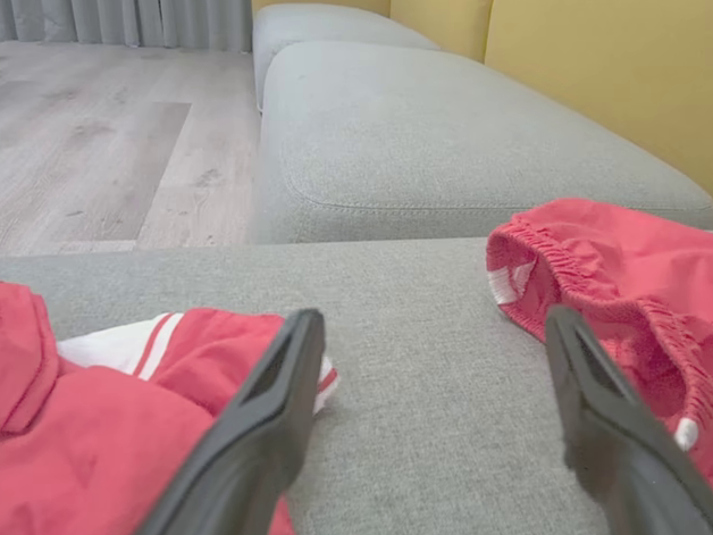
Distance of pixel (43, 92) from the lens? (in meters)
approximately 2.220m
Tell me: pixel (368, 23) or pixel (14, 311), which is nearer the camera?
pixel (14, 311)
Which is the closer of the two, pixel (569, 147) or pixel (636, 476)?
pixel (636, 476)
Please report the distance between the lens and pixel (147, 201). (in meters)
approximately 1.363m
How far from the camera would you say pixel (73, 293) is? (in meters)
approximately 0.319m
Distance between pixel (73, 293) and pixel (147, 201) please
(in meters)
approximately 1.107m
